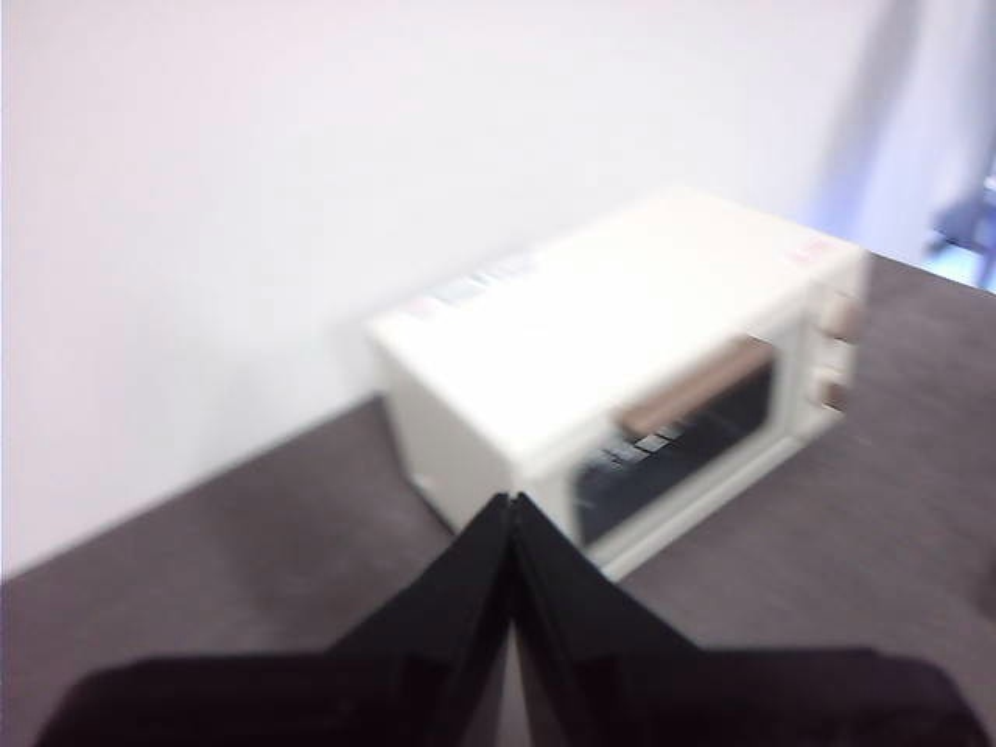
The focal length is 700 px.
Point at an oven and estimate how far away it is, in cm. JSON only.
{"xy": [514, 327], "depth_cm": 53.6}
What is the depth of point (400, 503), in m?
0.686
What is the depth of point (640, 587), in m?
0.584
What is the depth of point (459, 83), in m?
0.718
